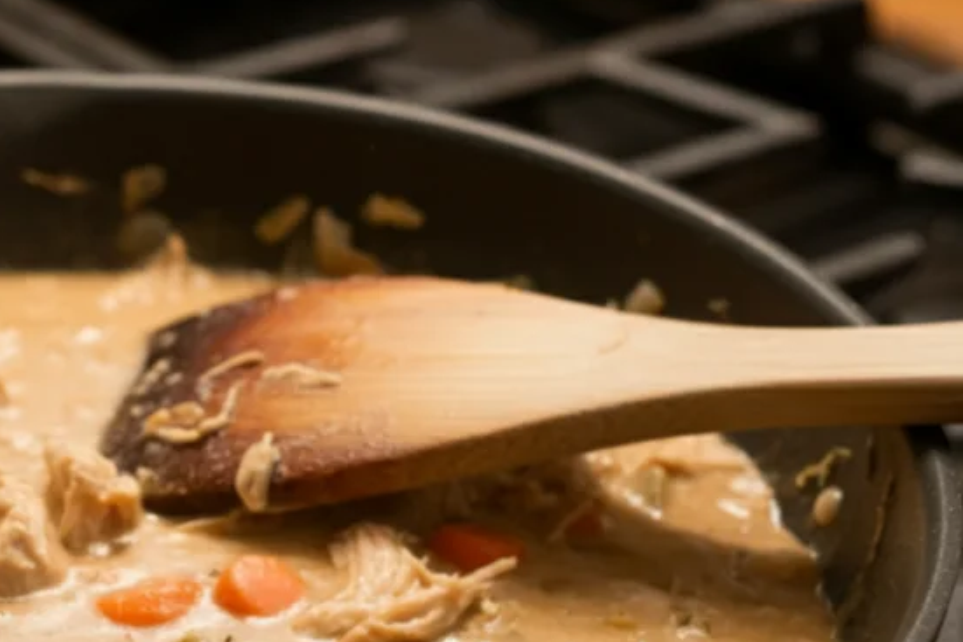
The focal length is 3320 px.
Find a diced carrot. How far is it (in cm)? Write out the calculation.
Pixel: (151, 600)
Edge pixels: (98, 609), (201, 592)
Size in pixels = √((201 − 98)² + (609 − 592)²) = 104 px
Actual size ≈ 2.0 cm
Distance from the camera = focal length × actual size ÷ size in pixels = 3320 × 2.0 ÷ 104 = 63.8 cm
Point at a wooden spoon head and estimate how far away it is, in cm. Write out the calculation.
Pixel: (287, 396)
Edge pixels: (112, 459), (539, 298)
Size in pixels = √((539 − 112)² + (459 − 298)²) = 456 px
Actual size ≈ 9.2 cm
Distance from the camera = focal length × actual size ÷ size in pixels = 3320 × 9.2 ÷ 456 = 67.0 cm
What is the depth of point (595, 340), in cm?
64.5
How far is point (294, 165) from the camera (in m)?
0.76
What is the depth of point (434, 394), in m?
0.65
